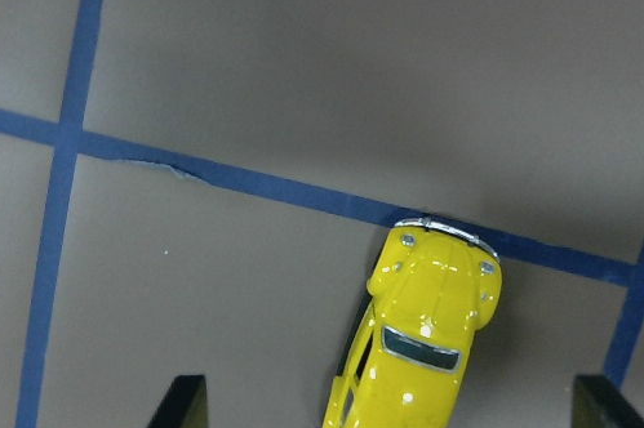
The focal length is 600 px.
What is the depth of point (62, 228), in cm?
24.3
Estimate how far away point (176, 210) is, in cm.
23.9
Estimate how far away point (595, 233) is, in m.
0.229
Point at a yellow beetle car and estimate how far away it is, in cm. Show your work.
Pixel: (434, 285)
Edge pixels: (352, 334), (461, 378)
Size in pixels = sqrt((461 - 352)^2 + (378 - 334)^2) = 118 px
Actual size ≈ 4.4 cm
Distance from the camera = focal length * actual size / size in pixels = 600 * 4.4 / 118 = 22.4 cm
